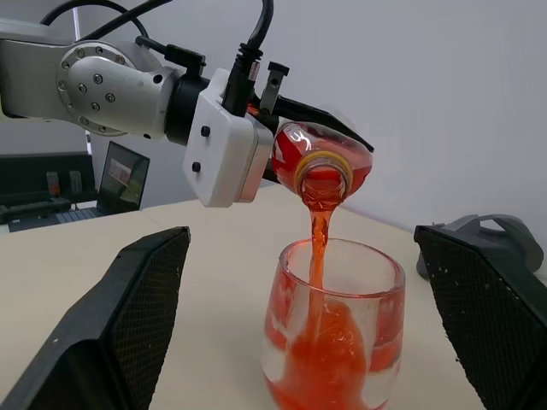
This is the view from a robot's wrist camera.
- the depth at pixel 33,85, in centimeters? A rough figure will do. Answer in JSON.
- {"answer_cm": 21}
- the depth at the bottle @ 321,161, in centimeters? A rough figure will do. Answer in JSON.
- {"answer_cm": 18}
- the depth at the drink @ 318,248, in centimeters? A rough figure will do. Answer in JSON.
- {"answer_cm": 20}
- the depth at pixel 185,230, in centimeters? A rough figure will do. Answer in JSON.
- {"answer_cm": 10}
- the depth at pixel 144,254, in centimeters? A rough figure will do. Answer in JSON.
- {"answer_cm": 7}
- the depth at pixel 316,123, in centimeters? A rough figure will do. Answer in JSON.
- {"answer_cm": 20}
- what's the gap in depth from pixel 222,178 to pixel 67,67
(in centimeters) A rough figure will do. Answer in JSON.
- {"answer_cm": 4}
